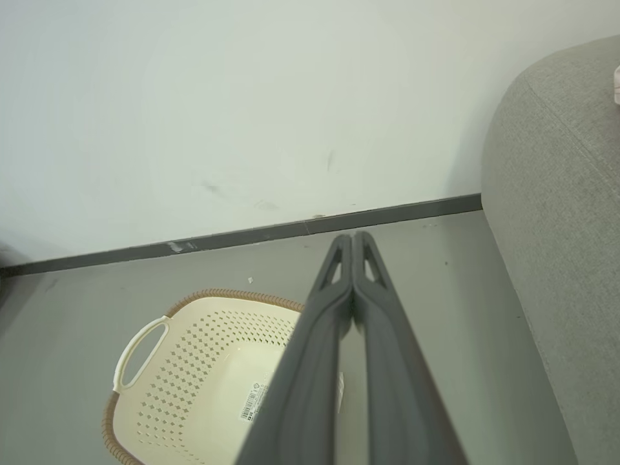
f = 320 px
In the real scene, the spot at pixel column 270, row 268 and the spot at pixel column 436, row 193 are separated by 37.2 centimetres, point to point.
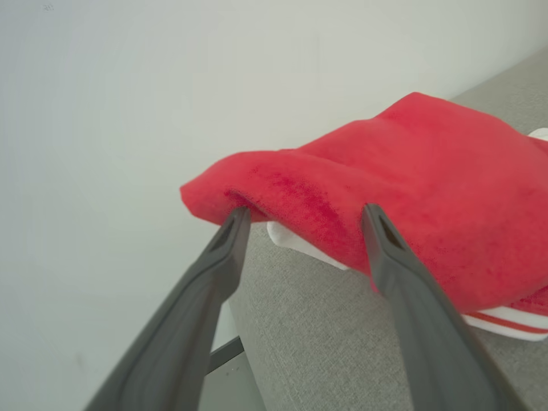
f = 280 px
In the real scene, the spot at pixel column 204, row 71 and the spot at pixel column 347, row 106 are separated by 20.3 centimetres, point to point.
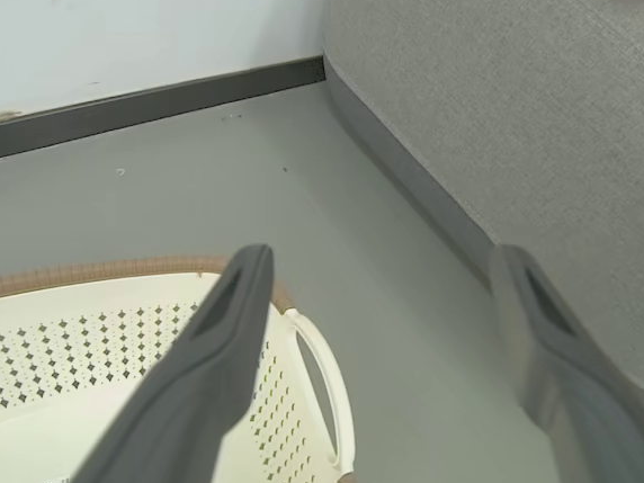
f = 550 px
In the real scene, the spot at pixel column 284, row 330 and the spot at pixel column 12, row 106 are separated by 36.3 centimetres, point to point.
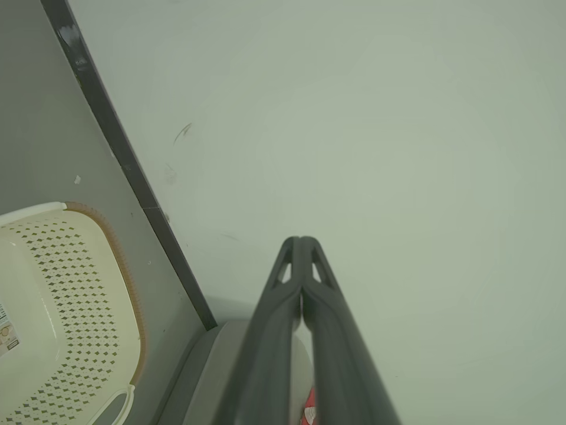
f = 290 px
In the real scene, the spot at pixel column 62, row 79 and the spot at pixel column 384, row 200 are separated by 62.5 centimetres, point to point.
